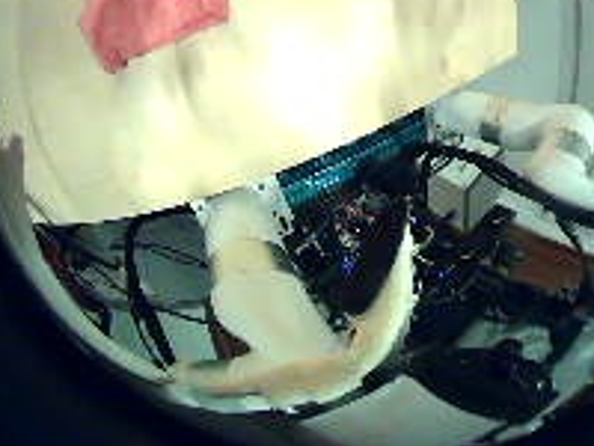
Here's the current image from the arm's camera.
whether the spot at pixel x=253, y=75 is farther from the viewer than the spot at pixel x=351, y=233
No.
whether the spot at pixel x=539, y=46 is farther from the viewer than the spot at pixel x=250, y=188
Yes.
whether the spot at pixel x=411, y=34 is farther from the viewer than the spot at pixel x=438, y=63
No.
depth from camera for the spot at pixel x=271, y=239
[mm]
About 298 millimetres.
